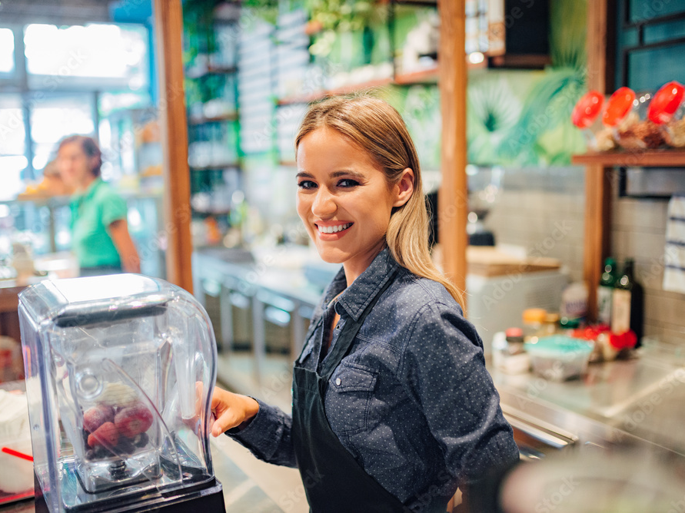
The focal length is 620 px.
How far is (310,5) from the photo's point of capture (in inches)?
191

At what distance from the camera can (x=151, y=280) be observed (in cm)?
117

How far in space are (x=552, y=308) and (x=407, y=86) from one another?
71.4 inches

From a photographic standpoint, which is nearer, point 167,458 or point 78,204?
point 167,458

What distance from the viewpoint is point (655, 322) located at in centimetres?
272

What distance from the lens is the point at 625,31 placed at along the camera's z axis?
2.78 meters

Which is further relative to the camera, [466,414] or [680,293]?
[680,293]

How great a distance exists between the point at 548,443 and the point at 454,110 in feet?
4.53

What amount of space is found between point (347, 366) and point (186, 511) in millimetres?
388

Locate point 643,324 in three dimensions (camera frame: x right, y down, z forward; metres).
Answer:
(1.35, 0.31, 2.78)

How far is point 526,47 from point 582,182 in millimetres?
725

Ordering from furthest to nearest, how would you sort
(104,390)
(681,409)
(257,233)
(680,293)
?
(257,233) → (680,293) → (681,409) → (104,390)

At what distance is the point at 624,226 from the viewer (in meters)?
2.86

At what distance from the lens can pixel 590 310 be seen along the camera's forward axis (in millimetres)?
2993

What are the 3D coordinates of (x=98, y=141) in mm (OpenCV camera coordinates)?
(-900, -424, 2277)

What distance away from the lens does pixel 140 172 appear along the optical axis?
3224mm

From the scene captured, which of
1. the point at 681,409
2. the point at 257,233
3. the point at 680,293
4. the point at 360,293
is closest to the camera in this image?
the point at 360,293

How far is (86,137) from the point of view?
225 centimetres

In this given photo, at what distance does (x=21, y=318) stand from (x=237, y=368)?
354 centimetres

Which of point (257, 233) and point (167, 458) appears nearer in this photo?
point (167, 458)

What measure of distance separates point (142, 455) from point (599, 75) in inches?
104

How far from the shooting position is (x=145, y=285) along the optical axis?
1135 mm

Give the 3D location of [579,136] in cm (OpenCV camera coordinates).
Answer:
(117, -59, 305)
